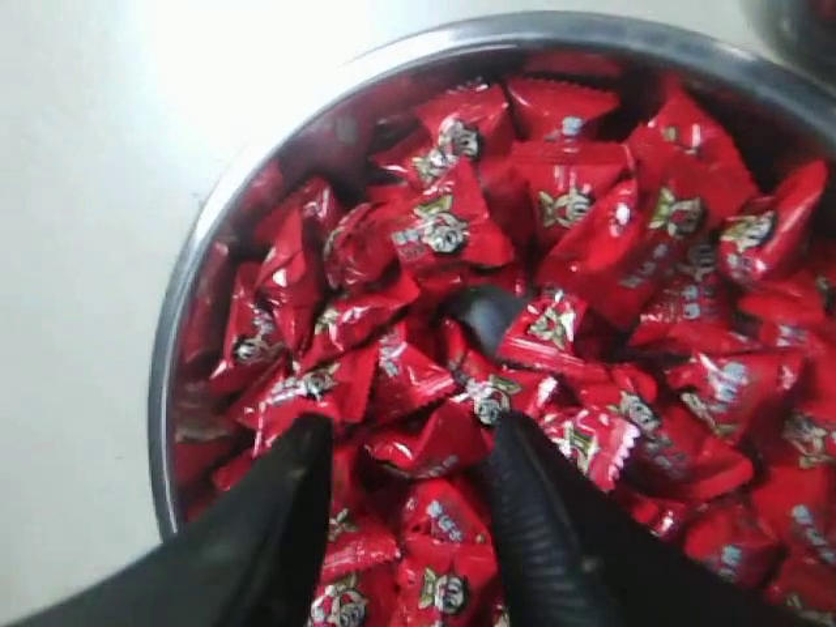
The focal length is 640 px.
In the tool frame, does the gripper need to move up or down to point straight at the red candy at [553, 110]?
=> up
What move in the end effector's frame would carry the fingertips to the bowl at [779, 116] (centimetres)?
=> right: 7.8 centimetres, up: 5.7 centimetres and forward: 4.0 centimetres
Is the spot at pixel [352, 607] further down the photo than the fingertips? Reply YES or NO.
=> YES
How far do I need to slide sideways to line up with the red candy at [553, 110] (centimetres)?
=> right: 3.8 centimetres
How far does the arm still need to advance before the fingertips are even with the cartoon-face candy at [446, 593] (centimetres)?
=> approx. 4.0 centimetres
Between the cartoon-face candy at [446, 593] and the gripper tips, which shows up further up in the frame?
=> the gripper tips
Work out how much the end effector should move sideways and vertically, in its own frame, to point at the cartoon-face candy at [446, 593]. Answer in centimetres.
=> right: 0.9 centimetres and down: 7.4 centimetres
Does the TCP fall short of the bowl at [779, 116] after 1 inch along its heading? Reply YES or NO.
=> YES
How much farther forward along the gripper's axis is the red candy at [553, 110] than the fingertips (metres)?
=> approx. 0.075 metres
